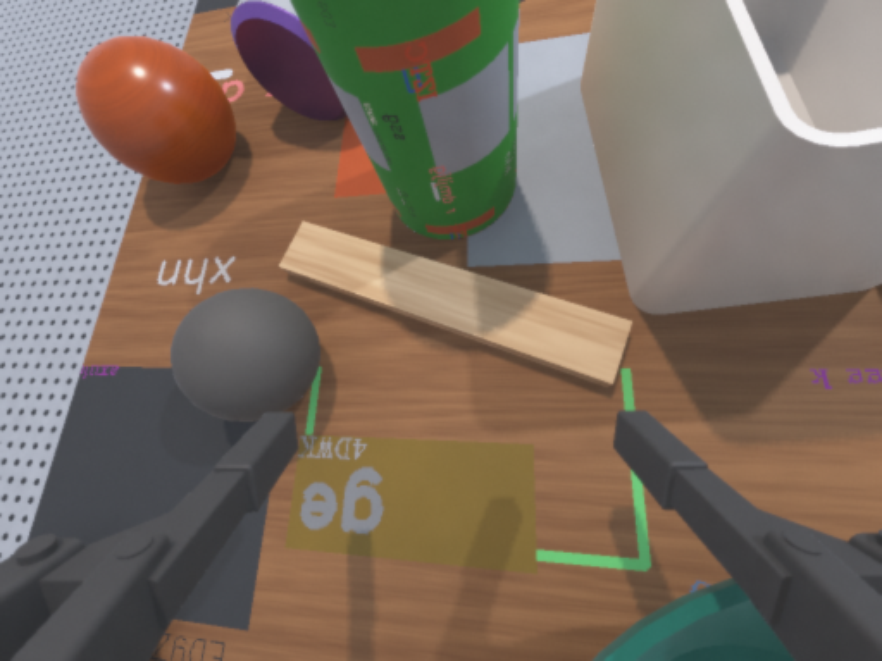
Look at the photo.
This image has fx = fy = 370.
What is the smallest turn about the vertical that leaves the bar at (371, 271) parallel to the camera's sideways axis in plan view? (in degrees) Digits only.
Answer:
23
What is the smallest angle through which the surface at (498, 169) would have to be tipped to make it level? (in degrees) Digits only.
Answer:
90
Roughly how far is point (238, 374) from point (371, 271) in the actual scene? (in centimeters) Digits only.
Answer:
7.7
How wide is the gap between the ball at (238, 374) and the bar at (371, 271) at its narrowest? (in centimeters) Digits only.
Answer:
2.1
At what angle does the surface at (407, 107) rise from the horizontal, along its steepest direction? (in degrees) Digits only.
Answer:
90
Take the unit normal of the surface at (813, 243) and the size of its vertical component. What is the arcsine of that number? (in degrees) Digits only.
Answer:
0
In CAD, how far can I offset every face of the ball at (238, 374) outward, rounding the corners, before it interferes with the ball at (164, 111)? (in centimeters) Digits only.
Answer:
9.1
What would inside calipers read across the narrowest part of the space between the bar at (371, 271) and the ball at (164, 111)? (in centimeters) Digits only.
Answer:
6.4
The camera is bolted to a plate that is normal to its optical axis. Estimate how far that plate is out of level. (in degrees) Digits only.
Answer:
20
